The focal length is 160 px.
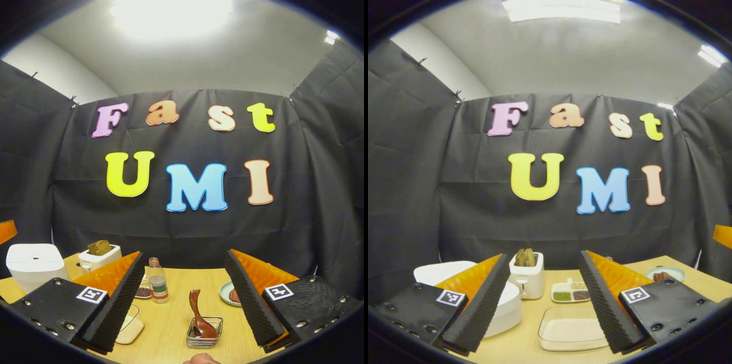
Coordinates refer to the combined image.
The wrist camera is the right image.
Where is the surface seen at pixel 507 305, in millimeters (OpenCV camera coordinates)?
(-97, 339, 272)

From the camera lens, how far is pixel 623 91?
207.8 cm

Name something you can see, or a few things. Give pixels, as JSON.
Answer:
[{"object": "rice cooker", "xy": [503, 303]}]

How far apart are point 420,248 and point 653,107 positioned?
2.227m

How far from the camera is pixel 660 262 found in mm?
704

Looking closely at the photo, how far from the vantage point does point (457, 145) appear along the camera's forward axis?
112.2 centimetres

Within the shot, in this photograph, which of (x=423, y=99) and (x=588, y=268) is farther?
(x=423, y=99)

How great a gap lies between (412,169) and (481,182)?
0.516 meters

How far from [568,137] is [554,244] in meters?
0.794

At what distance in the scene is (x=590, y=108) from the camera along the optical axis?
1.104m

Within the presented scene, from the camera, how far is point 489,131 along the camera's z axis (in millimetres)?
1112

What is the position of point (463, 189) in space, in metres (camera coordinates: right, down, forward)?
(-0.607, 0.061, 1.017)

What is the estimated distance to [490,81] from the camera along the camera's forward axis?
2.369 m

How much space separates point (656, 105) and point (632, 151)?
2.270 ft

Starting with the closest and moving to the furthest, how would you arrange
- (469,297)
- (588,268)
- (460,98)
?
(469,297) → (588,268) → (460,98)

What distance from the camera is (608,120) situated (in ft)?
3.524

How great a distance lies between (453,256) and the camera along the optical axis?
2.937 feet

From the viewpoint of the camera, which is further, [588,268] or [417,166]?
[417,166]
